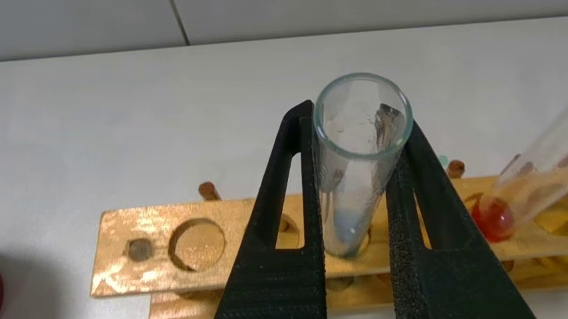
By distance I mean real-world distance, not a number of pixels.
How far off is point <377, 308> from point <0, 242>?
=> About 23.7 cm apart.
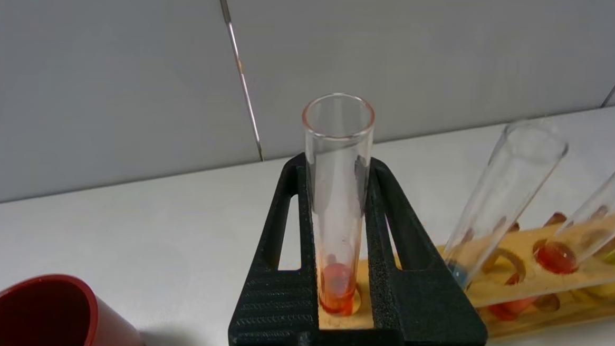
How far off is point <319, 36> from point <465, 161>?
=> About 20.3 cm apart.
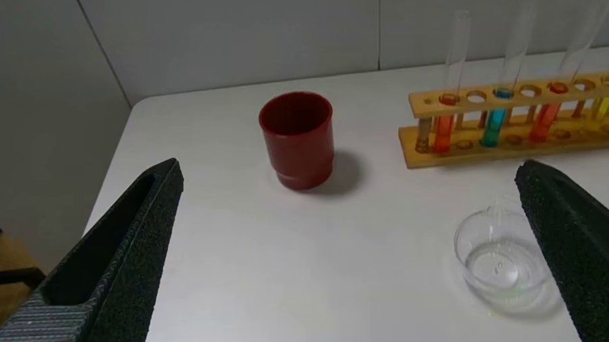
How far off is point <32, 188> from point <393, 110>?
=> About 73.7 cm apart.
